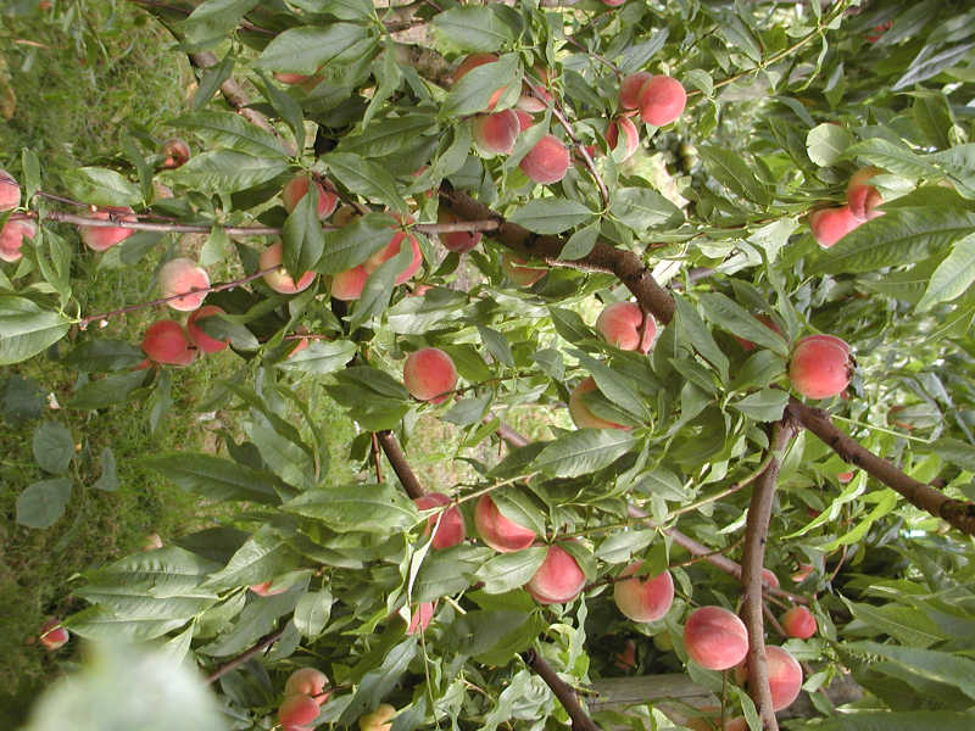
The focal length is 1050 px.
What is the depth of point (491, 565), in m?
0.977
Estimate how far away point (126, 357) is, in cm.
131.9
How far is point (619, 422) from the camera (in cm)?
96.6
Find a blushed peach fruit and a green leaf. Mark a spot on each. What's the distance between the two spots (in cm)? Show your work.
Blushed peach fruit: pixel (716, 637), depth: about 110.9 cm
Green leaf: pixel (584, 452), depth: about 91.5 cm
Offset in the image plane: about 26.3 cm
Depth offset = 110.9 - 91.5 = 19.4 cm
Distance = sqrt(offset in the image plane^2 + depth offset^2) = sqrt(26.3^2 + 19.4^2) = 32.7 cm
